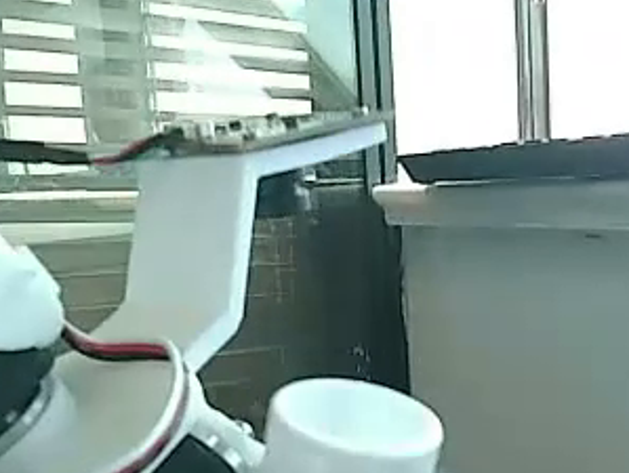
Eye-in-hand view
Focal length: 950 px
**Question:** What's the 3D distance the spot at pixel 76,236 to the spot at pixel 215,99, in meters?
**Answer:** 0.144

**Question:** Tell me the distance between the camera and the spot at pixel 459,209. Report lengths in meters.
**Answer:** 0.637

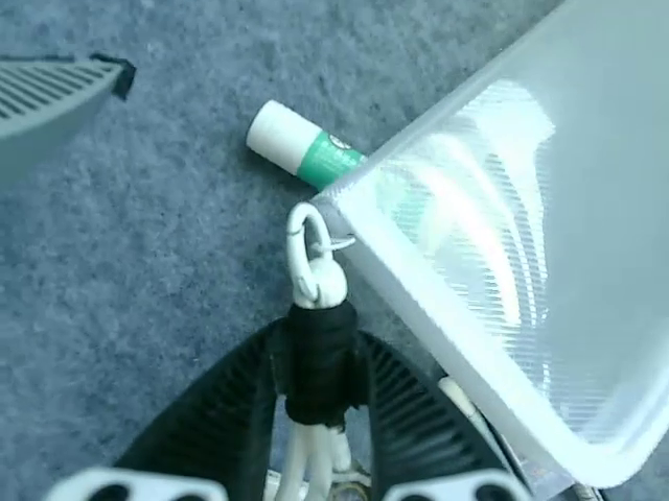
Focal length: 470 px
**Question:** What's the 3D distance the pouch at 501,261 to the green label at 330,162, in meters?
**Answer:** 0.077

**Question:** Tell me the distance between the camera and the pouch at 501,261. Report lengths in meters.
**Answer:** 0.184

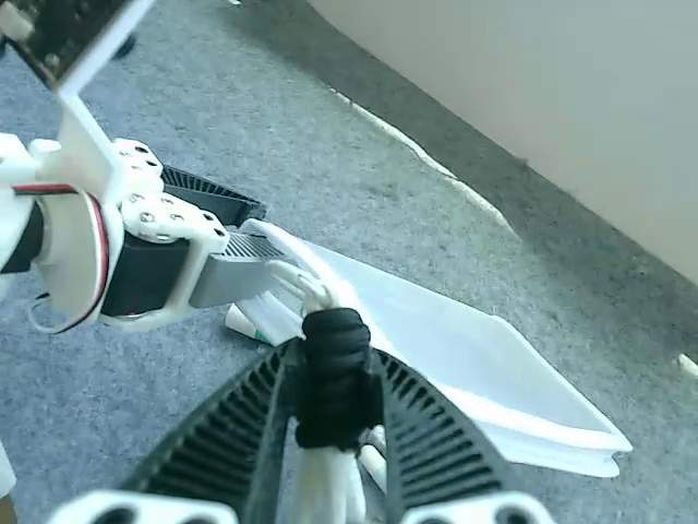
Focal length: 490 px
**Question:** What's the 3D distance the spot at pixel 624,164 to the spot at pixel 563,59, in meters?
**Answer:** 0.110

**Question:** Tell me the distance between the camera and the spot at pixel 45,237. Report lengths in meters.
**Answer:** 0.144

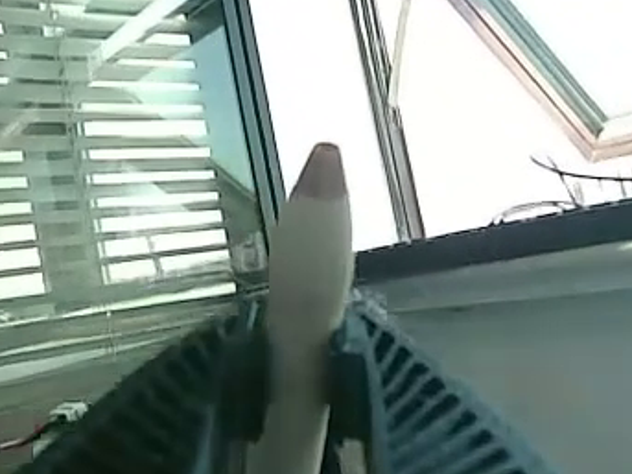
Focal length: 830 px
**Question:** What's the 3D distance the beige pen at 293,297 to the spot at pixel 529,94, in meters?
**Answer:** 0.878

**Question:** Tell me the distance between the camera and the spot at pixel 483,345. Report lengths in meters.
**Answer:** 0.642

